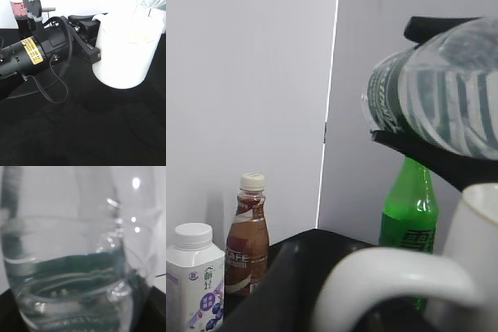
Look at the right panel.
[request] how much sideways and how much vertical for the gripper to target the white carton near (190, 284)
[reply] 0.129 metres left and 0.187 metres down, then it's aligned.
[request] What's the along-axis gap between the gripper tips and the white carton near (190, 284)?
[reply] Around 0.241 metres to go.
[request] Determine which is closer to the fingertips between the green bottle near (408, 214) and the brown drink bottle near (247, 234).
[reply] The answer is the green bottle.
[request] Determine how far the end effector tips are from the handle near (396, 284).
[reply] It measures 0.045 metres.
